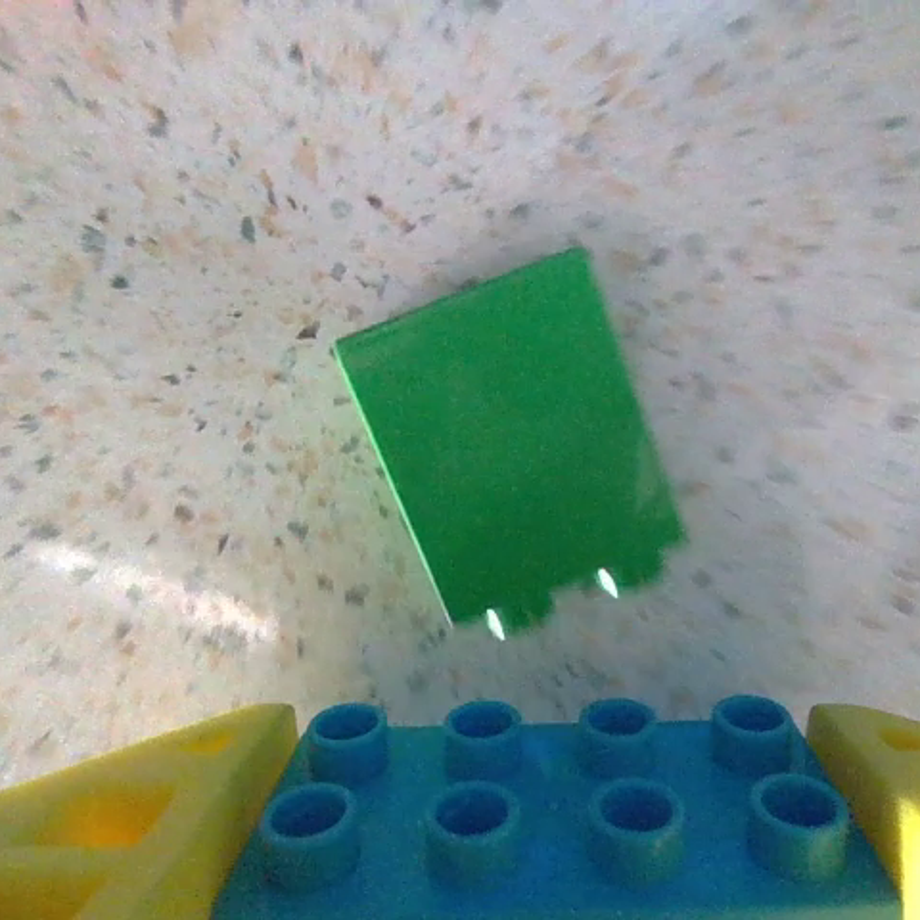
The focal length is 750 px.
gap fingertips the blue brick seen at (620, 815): 2 cm
